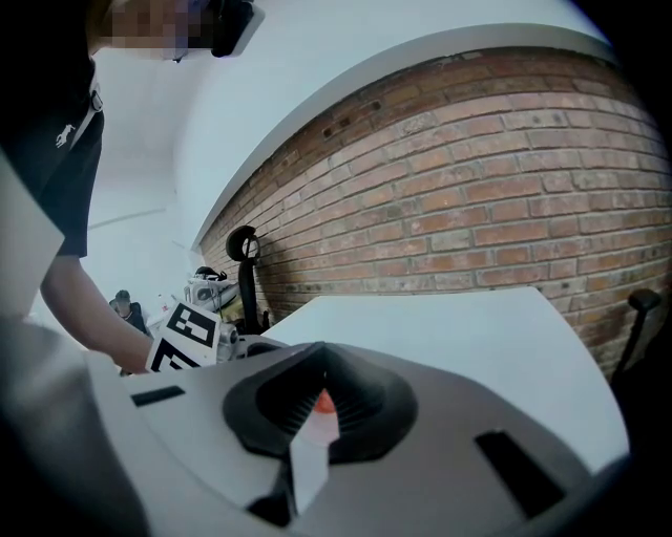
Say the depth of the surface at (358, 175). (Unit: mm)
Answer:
around 458mm
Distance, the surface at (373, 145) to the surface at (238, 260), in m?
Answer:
around 0.652m
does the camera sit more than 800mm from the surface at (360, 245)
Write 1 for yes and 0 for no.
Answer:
0
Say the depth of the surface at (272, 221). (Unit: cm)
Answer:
around 73.7cm
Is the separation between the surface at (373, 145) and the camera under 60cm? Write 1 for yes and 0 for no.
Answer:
1
